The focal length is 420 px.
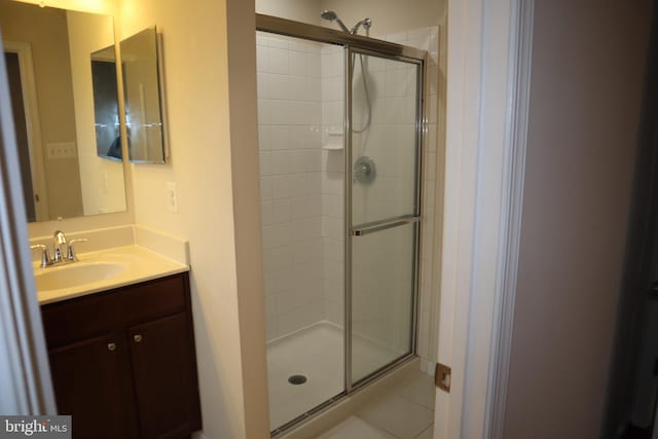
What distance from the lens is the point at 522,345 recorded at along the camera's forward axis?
1.02 meters

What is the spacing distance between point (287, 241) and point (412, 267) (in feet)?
3.16

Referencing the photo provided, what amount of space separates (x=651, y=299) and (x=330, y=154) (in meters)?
2.16

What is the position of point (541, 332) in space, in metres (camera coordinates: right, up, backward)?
(0.56, -0.30, -1.12)

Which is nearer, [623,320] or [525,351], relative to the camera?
[525,351]

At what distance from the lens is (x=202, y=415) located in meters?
2.09

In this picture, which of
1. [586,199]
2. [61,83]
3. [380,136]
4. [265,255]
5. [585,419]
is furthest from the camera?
[265,255]

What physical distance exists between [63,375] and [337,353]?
6.04 ft

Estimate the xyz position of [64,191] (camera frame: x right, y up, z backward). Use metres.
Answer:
(-1.32, 0.14, -2.11)

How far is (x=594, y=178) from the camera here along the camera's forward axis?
1.30 meters

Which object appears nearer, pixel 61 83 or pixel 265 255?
pixel 61 83

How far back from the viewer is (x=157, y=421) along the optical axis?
6.40 feet

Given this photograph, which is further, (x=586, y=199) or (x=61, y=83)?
(x=61, y=83)

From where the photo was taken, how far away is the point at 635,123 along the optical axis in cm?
164

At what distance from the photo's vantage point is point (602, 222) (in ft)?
4.76

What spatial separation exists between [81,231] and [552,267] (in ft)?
7.04

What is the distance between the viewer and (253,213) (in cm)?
170

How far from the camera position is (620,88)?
1421mm

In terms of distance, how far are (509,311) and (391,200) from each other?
1.84 m

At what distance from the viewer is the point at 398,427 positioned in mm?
2299

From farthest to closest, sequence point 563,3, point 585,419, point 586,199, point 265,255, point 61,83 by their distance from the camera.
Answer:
point 265,255
point 61,83
point 585,419
point 586,199
point 563,3

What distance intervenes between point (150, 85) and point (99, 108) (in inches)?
15.9

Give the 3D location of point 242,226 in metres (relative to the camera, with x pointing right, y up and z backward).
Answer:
(-0.34, -0.03, -1.67)
